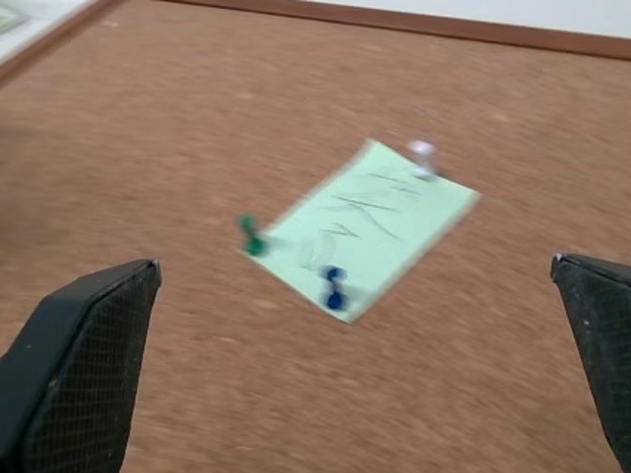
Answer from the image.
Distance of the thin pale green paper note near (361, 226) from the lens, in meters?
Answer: About 0.213 meters.
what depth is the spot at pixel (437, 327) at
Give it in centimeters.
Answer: The spot at pixel (437, 327) sits about 17.9 centimeters away.
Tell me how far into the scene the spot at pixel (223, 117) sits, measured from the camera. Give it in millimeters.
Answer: The camera is 272 millimeters from the spot at pixel (223, 117).
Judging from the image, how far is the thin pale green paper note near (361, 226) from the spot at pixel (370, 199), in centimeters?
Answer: About 1.4 centimeters.
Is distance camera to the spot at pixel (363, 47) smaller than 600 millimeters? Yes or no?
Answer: Yes.
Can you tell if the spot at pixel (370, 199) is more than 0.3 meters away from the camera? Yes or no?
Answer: No.
